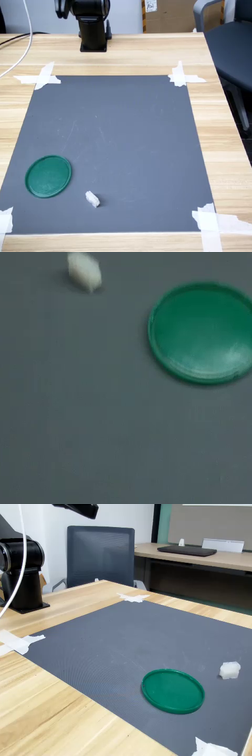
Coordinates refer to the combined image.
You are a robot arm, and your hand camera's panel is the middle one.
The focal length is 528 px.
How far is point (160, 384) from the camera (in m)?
0.370
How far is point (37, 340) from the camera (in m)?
0.384
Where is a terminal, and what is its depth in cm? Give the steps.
Location: (84, 270)
Endpoints: (67, 256), (101, 282)
Span in the image = sqrt((101 - 67)^2 + (282 - 256)^2) = 43 px
Real span ≈ 3.2 cm
Depth = focal length * real span / span in the image = 528 * 3.2 / 43 = 39.3 cm
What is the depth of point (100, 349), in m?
0.382
